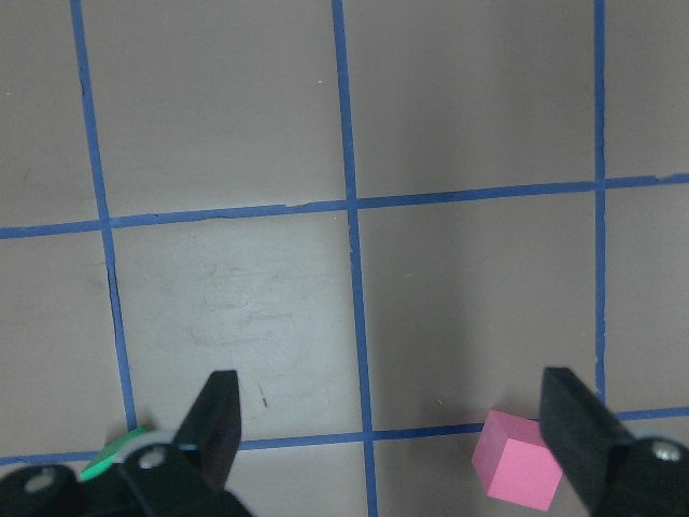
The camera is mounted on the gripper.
How much distance separates the camera from the spot at (x=209, y=190)?
A) 474 mm
B) 278 mm
A) 474 mm
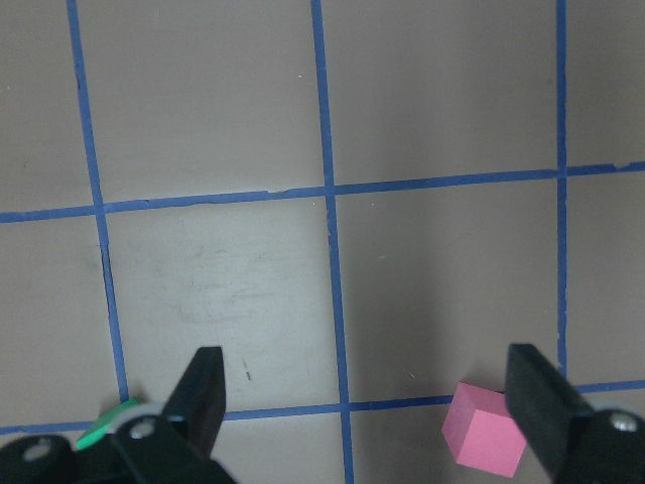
How much distance separates the camera from the spot at (x=106, y=353)?
A) 499 mm
B) 276 mm
A) 499 mm
